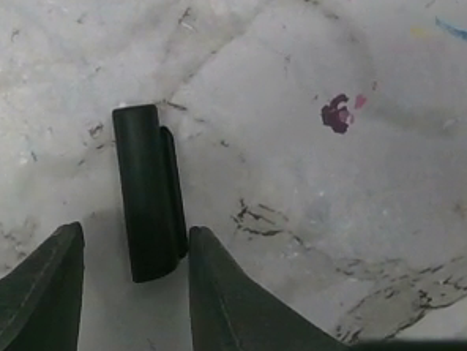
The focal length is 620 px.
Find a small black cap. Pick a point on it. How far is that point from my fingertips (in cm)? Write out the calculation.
Where the fingertips would meet: at (134, 241), depth ≈ 14.9 cm
Small black cap: at (147, 179), depth ≈ 14.6 cm
Forward = object depth - fingertip depth = 14.6 - 14.9 = -0.3 cm
Right of the fingertips ≈ 0.3 cm
Down from the fingertips ≈ -1.5 cm
Straight-line distance = sqrt(forward^2 + right^2 + down^2) = sqrt((-0.3)^2 + 0.3^2 + (-1.5)^2) = 1.6 cm
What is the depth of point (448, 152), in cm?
15.7
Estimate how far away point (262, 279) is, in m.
0.16
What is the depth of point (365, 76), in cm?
15.5
